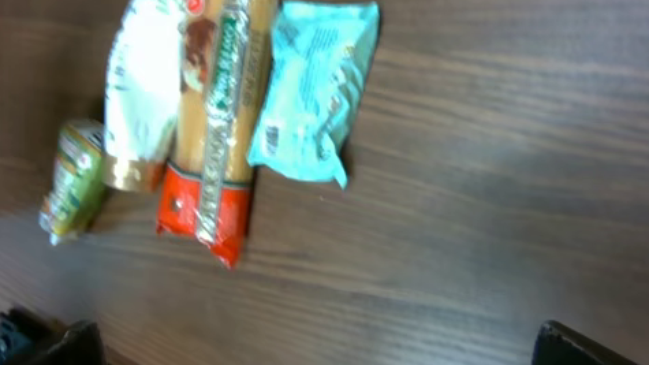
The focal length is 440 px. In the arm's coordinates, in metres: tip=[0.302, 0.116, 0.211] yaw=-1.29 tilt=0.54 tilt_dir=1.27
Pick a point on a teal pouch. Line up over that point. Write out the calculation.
Teal pouch: pixel (324, 34)
Going straight down, the gripper lands at: (469, 194)
Offset right in the picture ≈ -0.097 m
Offset up in the picture ≈ 0.105 m
Picture right, in the arm's axes = (cos(yaw), sin(yaw)) = (cos(-1.29), sin(-1.29)) = (0.277, -0.961)
Picture up, in the arm's axes = (-sin(yaw), cos(yaw)) = (0.961, 0.277)
Move = offset right · picture right + offset up · picture up = -0.097 · (0.277, -0.961) + 0.105 · (0.961, 0.277) = (0.074, 0.122) m
Goal = tip + move = (0.302, 0.116) + (0.074, 0.122) = (0.376, 0.238) m
Distance to move = √(0.074² + 0.122²) = 0.143 m
Lined up before moving (within 0.02 m)? 0.143 ≥ 0.02, so no
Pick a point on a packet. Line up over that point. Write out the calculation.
Packet: pixel (71, 203)
Going straight down, the gripper lands at: (469, 194)
Offset right in the picture ≈ -0.360 m
Offset up in the picture ≈ -0.033 m
Picture right, in the arm's axes = (cos(yaw), sin(yaw)) = (cos(-1.29), sin(-1.29)) = (0.277, -0.961)
Picture up, in the arm's axes = (-sin(yaw), cos(yaw)) = (0.961, 0.277)
Move = offset right · picture right + offset up · picture up = -0.360 · (0.277, -0.961) + (-0.033) · (0.961, 0.277) = (-0.131, 0.337) m
Goal = tip + move = (0.302, 0.116) + (-0.131, 0.337) = (0.171, 0.453) m
Distance to move = √((-0.131)² + 0.337²) = 0.362 m
Lined up before moving (within 0.02 m)? 0.362 ≥ 0.02, so no
